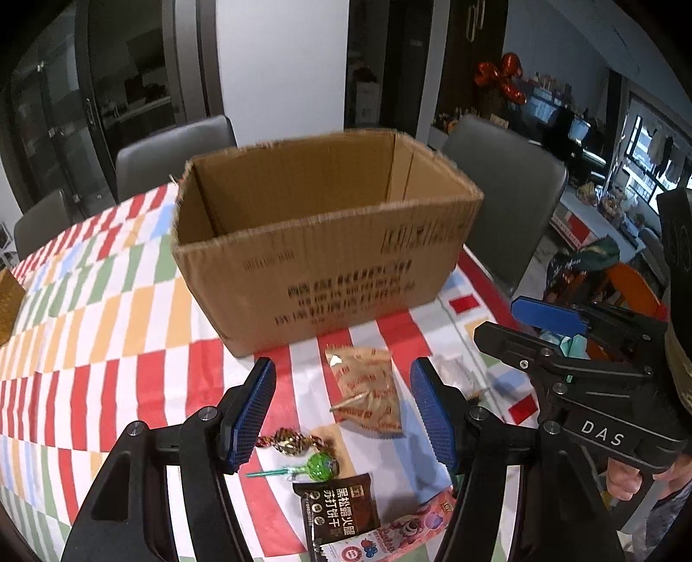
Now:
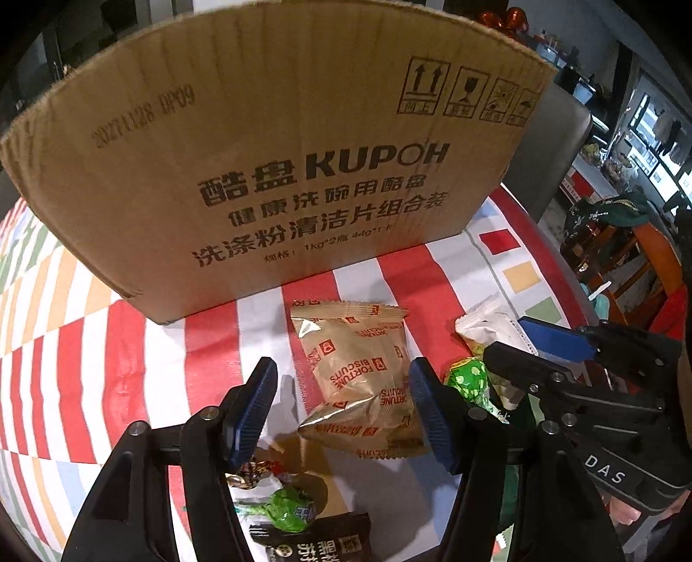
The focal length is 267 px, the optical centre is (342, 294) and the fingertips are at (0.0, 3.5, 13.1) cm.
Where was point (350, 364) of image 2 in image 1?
[357, 378]
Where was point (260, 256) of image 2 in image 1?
[309, 320]
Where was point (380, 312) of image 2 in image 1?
[376, 353]
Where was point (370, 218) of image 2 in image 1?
[370, 300]
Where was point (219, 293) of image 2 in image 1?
[280, 340]
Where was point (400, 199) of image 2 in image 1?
[386, 289]
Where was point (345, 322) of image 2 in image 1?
[355, 358]
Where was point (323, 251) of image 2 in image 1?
[343, 318]
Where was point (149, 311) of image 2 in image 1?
[234, 348]
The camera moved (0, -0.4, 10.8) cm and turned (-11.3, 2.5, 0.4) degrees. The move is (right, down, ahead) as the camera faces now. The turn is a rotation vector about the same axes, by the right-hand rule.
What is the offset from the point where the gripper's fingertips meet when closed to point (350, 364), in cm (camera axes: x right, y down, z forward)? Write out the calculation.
Same point in image 1: (357, 378)
Lens distortion: small
Without the rotation = (357, 378) rotated by (11.3, -2.5, -0.4) degrees = (345, 323)
Disparity in y = 323 − 364 = -41 px
Pixels from centre = 323 − 294 = 29 px
Depth = (focal length × move down − pixels from centre × move ahead) / disparity = (267 × (-0.4) − 29 × 10.8) / (-41) = (-106.8 − 313.2) / (-41) = -420 / (-41) = 10.2 cm
Right of the camera = (x − centre x) × depth / focal length = (350 − 342) × 10.2 / 267 = 0.3 cm
Down from the camera = (y − centre y) × depth / focal length = (364 − 294) × 10.2 / 267 = 2.7 cm
From the fingertips = (right, down, depth) − fingertips = (0.3, 2.7, 10.2) − (0.0, 3.5, 13.1) = (0.3, -0.8, -2.9) cm
Would the fingertips close on that exact spot? maybe
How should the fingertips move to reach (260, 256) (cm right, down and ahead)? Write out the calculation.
Same point in image 1: (309, 320)
Lens distortion: too large to triangulate
Estimated depth ≈ 12.6 cm
Right of the camera ≈ -4.1 cm
Down from the camera ≈ -1.9 cm
From the fingertips = (right, down, depth) − fingertips = (-4.1, -1.9, 12.6) − (0.0, 3.5, 13.1) = (-4.1, -5.4, -0.5) cm
Would the fingertips close on that exact spot? no
